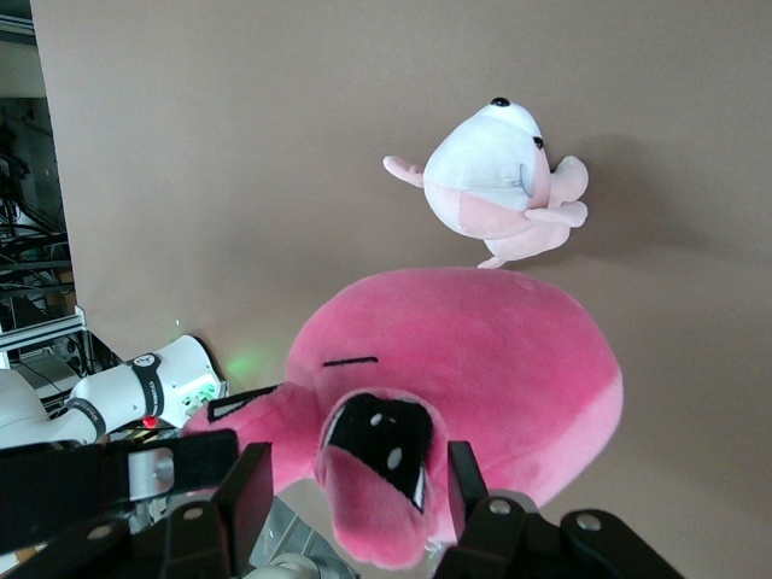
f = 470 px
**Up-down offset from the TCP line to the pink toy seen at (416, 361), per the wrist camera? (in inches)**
Up by 1.3 in.

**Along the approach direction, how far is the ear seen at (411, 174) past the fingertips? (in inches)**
About 10.2 in.

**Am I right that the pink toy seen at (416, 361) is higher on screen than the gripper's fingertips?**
Yes.

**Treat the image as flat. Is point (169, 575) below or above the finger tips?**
Below.

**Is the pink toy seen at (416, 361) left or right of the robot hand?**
Right.

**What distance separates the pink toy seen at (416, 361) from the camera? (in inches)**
About 6.9 in.

